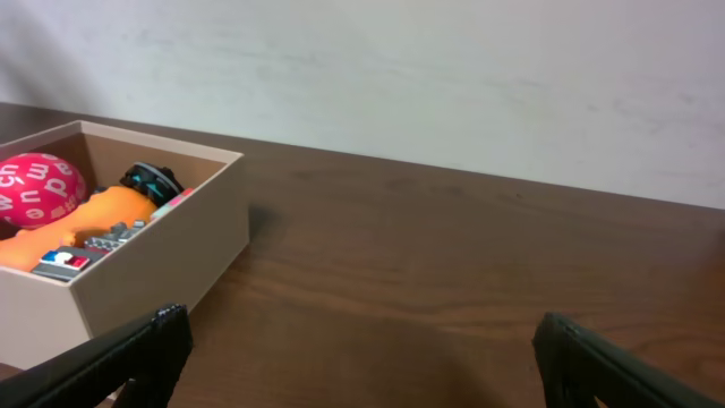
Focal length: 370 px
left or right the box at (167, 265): left
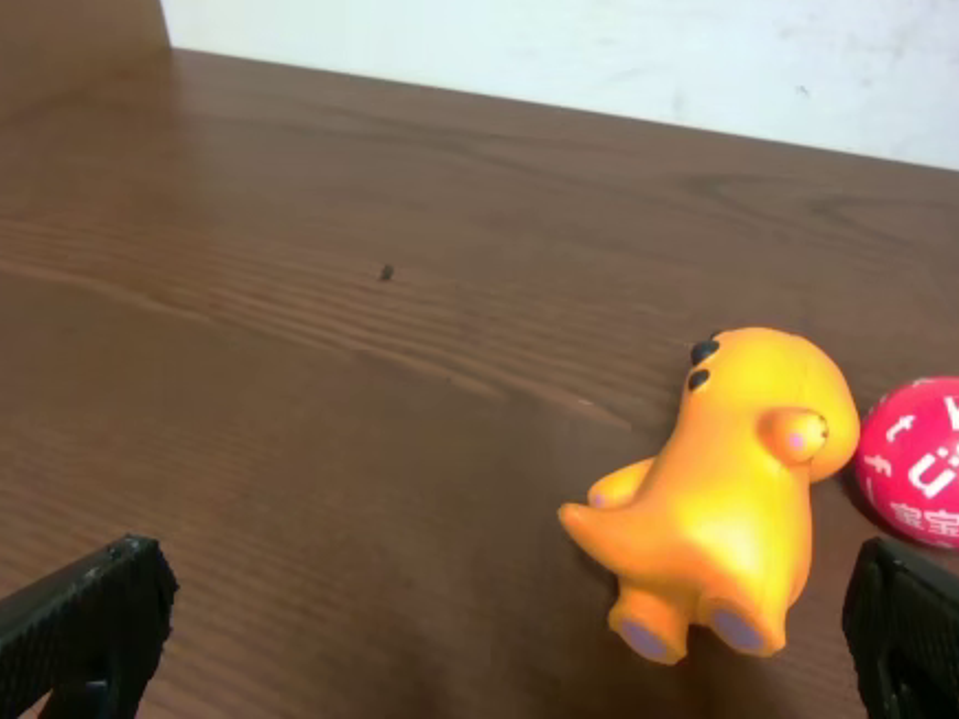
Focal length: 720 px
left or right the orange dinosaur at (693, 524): right
